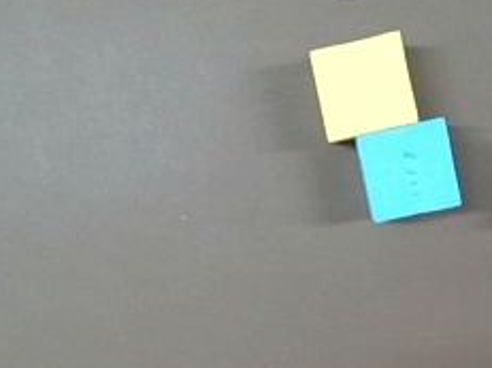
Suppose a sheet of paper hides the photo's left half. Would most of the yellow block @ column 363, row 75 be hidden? no
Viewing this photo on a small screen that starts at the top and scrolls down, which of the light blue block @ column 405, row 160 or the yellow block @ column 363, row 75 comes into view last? the light blue block
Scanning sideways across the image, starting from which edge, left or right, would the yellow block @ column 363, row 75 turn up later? left
